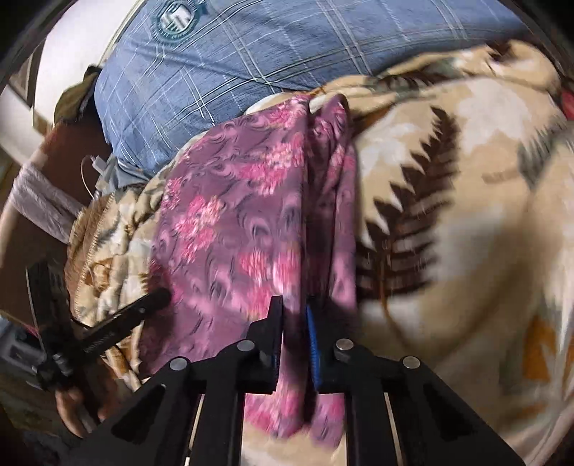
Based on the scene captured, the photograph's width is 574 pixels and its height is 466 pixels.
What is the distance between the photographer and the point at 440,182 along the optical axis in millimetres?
136

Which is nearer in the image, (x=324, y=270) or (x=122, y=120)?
(x=324, y=270)

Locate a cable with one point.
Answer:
(97,169)

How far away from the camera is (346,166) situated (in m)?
0.171

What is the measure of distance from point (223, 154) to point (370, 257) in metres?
0.170

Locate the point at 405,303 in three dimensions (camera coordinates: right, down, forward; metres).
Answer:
(0.067, 0.034, 0.114)

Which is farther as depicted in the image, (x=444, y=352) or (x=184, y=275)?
(x=184, y=275)

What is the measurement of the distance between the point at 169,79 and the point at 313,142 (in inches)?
15.94

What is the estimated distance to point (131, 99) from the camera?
35.9 cm

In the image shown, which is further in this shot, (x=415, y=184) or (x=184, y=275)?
(x=184, y=275)

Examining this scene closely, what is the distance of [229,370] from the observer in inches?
2.55

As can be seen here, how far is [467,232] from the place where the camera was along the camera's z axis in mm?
108

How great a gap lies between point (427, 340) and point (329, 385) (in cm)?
7.3

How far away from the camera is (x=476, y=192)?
4.48 inches

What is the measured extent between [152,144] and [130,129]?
0.320ft

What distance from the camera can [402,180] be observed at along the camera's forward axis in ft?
0.509

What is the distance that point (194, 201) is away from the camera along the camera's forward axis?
0.194 metres

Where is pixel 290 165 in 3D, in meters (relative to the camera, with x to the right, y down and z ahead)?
(-0.001, -0.061, 0.162)

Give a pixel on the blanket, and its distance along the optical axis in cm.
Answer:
(466,215), 11.3 cm
